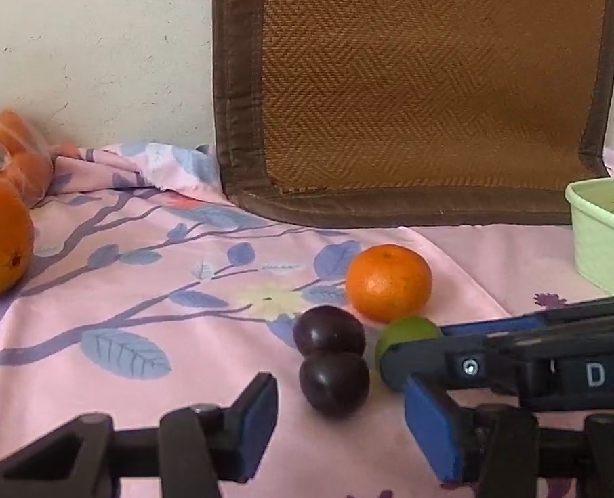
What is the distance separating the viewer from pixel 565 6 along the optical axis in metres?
0.384

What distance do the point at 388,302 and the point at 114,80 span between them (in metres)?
0.273

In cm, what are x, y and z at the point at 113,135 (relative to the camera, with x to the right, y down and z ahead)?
(-15.5, -9.1, 37.7)

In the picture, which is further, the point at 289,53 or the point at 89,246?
the point at 289,53

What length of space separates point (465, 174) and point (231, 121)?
0.206 m

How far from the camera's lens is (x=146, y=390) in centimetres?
18.4

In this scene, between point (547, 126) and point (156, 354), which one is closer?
point (156, 354)

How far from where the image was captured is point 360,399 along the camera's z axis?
0.586ft

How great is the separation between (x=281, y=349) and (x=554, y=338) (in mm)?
123

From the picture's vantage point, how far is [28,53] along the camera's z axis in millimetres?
322

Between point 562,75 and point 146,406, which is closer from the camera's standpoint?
point 146,406

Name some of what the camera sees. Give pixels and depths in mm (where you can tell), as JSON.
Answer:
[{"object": "woven brown mat", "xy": [417, 25], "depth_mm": 372}, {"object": "mandarin", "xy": [388, 281], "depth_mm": 228}, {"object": "plums", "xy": [333, 383], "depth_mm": 175}, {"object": "green fruit", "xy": [406, 334]}]

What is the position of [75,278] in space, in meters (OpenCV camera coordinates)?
(-0.122, 0.015, 0.247)

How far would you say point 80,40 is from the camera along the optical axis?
0.331 m

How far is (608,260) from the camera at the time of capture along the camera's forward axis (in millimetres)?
282

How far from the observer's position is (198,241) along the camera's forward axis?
299mm

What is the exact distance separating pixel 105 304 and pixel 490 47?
361mm

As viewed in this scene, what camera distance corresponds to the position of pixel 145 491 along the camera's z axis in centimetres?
14.3
